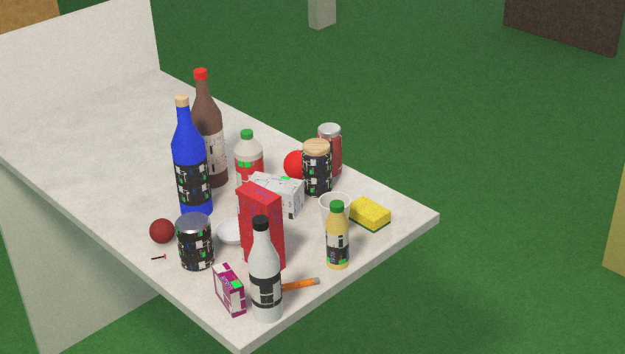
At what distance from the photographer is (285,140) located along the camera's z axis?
2099mm

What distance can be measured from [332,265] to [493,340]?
1.232 metres

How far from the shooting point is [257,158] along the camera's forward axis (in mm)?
1846

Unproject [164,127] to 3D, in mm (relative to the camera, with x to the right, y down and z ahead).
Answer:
(-414, -139, 2180)

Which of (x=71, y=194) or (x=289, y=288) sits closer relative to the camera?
(x=289, y=288)

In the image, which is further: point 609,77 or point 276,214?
point 609,77

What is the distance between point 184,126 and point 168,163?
0.345m

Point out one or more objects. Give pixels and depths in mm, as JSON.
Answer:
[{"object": "box", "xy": [229, 289], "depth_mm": 1493}]

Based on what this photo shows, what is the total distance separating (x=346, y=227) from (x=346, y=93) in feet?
8.833

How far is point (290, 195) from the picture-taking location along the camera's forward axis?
1762mm

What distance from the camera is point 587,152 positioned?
3650mm

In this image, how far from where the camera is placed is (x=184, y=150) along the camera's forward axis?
1706mm

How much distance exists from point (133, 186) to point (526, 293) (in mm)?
1586

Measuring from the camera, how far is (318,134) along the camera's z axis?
6.198 feet

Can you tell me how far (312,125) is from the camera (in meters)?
3.945

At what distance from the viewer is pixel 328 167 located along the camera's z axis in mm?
1831

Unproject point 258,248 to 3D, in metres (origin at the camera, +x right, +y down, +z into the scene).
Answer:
(-0.100, 0.131, 1.432)

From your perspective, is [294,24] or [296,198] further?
[294,24]
